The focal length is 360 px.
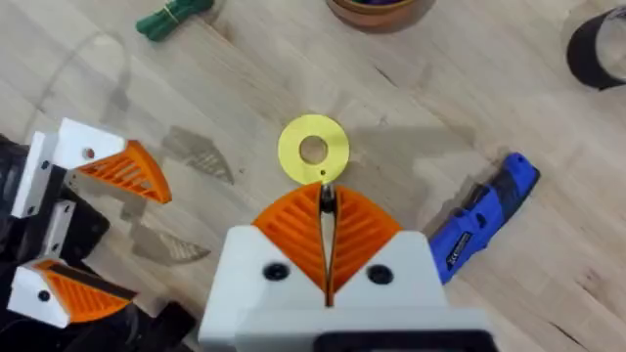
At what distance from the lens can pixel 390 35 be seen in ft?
1.438

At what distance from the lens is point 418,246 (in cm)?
14.6

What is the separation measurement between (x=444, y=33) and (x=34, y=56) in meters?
0.518

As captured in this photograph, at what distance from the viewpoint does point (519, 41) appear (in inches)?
17.06

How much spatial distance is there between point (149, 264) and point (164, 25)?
31.2 cm

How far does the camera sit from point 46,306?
0.999ft

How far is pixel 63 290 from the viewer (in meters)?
0.309

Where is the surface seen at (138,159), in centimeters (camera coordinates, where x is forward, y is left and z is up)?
(29.6, 14.8, 0.9)

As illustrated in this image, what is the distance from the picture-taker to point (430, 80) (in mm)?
443

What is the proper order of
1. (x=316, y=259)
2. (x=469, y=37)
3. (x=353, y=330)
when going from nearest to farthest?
(x=353, y=330)
(x=316, y=259)
(x=469, y=37)

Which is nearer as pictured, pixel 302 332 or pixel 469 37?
pixel 302 332

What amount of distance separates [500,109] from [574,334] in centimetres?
31.7

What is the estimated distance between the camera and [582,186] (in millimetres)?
451

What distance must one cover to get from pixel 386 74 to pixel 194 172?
0.908 ft

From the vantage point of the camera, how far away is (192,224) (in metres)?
0.477

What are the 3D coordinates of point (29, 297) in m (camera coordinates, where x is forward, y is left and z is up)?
(0.303, 0.244, -0.108)

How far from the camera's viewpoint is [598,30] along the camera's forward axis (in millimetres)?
387

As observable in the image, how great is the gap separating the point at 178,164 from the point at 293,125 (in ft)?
0.532

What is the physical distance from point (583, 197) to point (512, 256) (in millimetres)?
116

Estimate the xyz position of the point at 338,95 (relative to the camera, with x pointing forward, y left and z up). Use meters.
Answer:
(0.449, -0.027, 0.095)

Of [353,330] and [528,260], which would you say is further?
[528,260]

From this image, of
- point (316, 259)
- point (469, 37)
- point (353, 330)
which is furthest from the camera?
point (469, 37)

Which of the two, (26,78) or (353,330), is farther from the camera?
(26,78)
